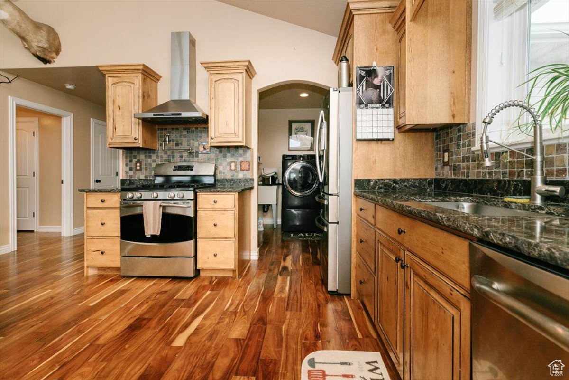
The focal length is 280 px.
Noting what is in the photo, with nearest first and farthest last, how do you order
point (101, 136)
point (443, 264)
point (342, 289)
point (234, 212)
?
1. point (443, 264)
2. point (342, 289)
3. point (234, 212)
4. point (101, 136)

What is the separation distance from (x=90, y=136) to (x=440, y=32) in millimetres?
5693

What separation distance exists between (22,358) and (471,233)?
2.18 metres

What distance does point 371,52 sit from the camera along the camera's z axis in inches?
87.6

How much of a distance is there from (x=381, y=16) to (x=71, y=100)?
5066 millimetres

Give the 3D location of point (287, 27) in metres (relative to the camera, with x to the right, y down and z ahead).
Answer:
(0.04, -1.90, 3.24)

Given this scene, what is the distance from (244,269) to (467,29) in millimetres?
2775

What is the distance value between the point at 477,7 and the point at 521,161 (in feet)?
3.61

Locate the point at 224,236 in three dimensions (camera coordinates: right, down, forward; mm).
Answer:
(-588, 458, 2717)

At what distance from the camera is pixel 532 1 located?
1489 millimetres

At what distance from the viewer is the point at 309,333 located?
5.65ft

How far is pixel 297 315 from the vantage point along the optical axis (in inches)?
76.8

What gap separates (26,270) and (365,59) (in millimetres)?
3904

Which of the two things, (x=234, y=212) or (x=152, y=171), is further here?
(x=152, y=171)

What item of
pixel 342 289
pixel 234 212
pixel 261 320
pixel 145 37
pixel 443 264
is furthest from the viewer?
pixel 145 37

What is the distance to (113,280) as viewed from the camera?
2.66 m

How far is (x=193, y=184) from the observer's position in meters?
3.23

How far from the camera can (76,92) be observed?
456cm

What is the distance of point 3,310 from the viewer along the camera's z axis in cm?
200

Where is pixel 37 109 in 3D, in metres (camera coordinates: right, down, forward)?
(-3.67, -1.20, 4.12)

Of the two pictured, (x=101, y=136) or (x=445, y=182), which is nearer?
(x=445, y=182)

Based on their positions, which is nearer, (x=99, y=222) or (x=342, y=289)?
(x=342, y=289)

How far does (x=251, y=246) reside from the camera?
133 inches
